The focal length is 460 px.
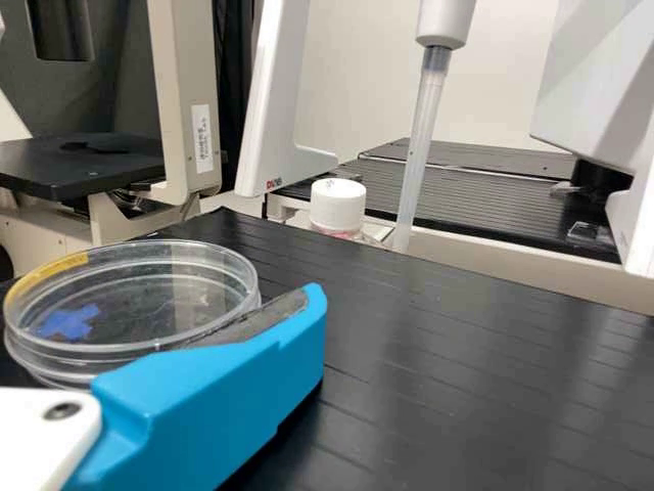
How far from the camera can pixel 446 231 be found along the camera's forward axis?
1.242ft

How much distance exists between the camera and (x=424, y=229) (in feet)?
1.261

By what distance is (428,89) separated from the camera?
0.308 metres

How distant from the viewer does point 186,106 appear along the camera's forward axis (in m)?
0.378

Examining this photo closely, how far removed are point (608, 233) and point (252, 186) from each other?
0.293 metres

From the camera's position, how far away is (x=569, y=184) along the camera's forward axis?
0.547 metres

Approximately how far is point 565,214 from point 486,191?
0.335 ft

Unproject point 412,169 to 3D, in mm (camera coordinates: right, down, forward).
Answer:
(60, -53, 321)

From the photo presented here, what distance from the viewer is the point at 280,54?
0.395 m

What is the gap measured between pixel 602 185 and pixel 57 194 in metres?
0.525

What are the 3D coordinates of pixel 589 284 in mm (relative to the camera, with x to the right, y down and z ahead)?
(181, 27, 320)

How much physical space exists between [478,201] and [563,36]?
0.219 meters

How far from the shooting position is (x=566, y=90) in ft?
1.566

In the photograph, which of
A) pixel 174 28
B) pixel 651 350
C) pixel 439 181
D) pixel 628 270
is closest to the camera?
pixel 651 350

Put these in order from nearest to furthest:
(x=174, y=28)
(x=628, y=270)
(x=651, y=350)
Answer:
(x=651, y=350) < (x=628, y=270) < (x=174, y=28)

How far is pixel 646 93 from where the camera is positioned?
31.5 cm

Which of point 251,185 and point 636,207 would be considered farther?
point 251,185

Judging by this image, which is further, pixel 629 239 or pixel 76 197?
pixel 76 197

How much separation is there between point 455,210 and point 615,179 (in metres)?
0.191

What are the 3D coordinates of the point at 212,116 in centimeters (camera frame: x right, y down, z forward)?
(-10.2, -11.4, 41.0)

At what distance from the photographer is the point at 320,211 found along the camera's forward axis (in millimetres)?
336

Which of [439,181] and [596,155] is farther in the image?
[439,181]

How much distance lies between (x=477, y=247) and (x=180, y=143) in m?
0.256
